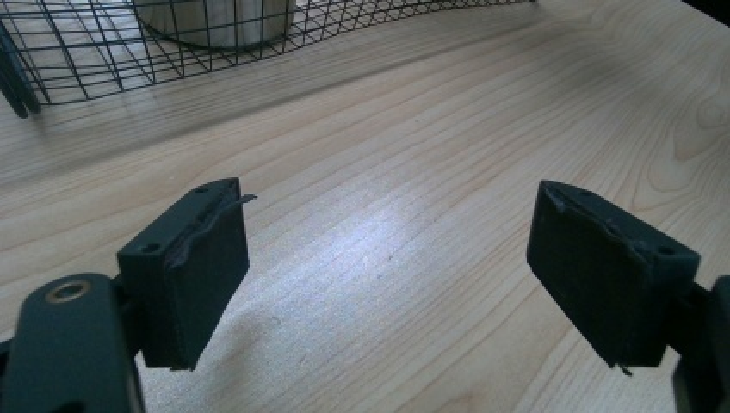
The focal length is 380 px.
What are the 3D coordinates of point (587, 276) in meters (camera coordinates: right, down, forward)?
(0.048, 0.015, 0.080)

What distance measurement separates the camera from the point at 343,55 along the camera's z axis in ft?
0.722

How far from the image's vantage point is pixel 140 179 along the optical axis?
5.76 inches

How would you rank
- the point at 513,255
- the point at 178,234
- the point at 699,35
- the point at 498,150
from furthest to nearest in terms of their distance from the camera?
1. the point at 699,35
2. the point at 498,150
3. the point at 513,255
4. the point at 178,234

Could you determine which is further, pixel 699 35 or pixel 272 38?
pixel 699 35

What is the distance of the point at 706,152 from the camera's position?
24.1 cm

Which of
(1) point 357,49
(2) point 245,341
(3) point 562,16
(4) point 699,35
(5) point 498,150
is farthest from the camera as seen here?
(4) point 699,35

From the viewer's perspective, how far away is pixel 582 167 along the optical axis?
0.206 m

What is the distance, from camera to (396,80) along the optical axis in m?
0.217

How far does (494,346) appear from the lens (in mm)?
136

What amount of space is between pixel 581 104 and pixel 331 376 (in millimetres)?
231

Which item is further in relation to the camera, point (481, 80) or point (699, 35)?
point (699, 35)

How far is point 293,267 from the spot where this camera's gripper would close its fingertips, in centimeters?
5.0

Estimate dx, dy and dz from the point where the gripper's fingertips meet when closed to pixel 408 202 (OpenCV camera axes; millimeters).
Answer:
(10, -4, 56)

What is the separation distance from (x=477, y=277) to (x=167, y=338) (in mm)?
117

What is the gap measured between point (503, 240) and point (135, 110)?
17.4 centimetres

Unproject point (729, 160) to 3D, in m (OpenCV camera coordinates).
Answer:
(0.235, -0.030, 0.240)

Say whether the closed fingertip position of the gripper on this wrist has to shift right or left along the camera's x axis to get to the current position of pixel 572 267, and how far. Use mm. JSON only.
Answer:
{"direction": "right", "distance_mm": 38}

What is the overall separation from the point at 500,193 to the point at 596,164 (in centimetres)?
7.3

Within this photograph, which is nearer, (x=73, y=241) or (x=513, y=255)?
(x=73, y=241)

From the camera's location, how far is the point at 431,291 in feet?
0.474

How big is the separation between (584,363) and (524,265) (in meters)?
0.042

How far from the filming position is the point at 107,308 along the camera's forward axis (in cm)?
6.0

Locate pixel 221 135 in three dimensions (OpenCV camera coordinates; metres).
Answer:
(-0.065, -0.032, 0.167)

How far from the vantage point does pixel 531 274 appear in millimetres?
158

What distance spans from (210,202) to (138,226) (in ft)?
0.226

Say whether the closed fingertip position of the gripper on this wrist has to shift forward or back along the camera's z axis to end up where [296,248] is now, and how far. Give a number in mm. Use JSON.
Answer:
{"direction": "forward", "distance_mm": 32}
